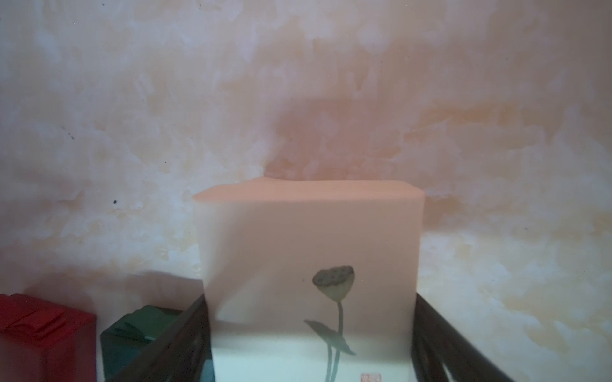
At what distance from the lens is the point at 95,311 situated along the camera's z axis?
0.180 metres

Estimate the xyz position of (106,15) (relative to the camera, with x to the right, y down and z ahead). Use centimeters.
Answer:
(-13.8, -10.8, 14.7)

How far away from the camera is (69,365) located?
0.164 m

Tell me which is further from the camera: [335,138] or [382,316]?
[335,138]

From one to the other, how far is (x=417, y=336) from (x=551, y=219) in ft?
0.378

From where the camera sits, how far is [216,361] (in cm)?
8.3

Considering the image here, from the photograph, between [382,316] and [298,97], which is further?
[298,97]

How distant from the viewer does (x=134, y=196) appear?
16.2 centimetres

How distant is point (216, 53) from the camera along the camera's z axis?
140mm

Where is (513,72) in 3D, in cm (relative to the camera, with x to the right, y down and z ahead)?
(11.6, -5.9, 11.9)

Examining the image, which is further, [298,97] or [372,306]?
[298,97]

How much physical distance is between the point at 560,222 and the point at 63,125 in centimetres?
34.1

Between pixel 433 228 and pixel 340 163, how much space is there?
0.230 ft

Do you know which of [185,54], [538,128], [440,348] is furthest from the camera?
[185,54]

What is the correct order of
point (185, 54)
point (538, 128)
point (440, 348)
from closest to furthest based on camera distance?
point (440, 348), point (538, 128), point (185, 54)

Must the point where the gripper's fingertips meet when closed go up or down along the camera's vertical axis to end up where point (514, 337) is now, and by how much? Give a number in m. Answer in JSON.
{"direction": "down", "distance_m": 0.041}

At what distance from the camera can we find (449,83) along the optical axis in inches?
4.89

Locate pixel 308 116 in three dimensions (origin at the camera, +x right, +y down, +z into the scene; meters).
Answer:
(0.001, -0.041, 0.137)

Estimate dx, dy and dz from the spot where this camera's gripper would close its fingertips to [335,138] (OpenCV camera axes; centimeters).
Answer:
(1.8, -7.8, 4.2)

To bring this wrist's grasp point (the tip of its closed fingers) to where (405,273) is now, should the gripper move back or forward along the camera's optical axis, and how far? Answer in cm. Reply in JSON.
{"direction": "back", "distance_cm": 1.8}

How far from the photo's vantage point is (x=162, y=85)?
5.82 inches

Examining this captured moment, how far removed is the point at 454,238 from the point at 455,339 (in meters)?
0.079

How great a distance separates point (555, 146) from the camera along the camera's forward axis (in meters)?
0.121

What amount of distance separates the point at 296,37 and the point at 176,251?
0.539ft

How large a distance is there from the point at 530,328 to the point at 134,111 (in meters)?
0.297

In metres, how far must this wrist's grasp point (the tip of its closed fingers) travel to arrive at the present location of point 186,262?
0.114

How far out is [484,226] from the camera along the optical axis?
0.131 m
